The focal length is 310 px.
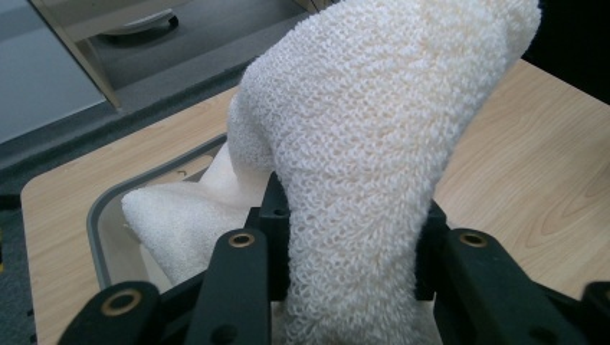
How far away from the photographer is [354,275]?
72 mm

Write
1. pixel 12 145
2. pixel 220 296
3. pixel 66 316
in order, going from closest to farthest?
pixel 220 296, pixel 66 316, pixel 12 145

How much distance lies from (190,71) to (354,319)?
1.658 metres

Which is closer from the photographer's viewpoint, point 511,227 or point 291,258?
point 291,258

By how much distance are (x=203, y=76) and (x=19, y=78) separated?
0.675 m

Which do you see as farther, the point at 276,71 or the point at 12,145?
the point at 12,145

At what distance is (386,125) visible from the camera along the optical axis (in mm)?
74

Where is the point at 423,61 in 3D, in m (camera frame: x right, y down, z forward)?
(0.028, -0.026, 0.073)

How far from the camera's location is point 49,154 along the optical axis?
1.276 m

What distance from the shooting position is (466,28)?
7.3 cm

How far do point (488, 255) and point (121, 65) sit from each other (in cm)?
189.9

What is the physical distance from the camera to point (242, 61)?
1.558 meters

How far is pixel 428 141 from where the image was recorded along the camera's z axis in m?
0.074

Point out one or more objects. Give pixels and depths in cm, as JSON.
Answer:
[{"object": "towel", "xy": [374, 144], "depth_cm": 7.4}, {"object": "tub", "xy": [97, 222], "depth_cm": 31.8}]

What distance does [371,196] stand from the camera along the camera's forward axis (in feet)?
0.242

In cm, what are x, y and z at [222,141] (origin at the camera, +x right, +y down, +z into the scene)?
(-9.7, -3.7, 36.7)

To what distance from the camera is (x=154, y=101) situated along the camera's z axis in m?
1.415

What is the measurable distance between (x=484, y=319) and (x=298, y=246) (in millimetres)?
41
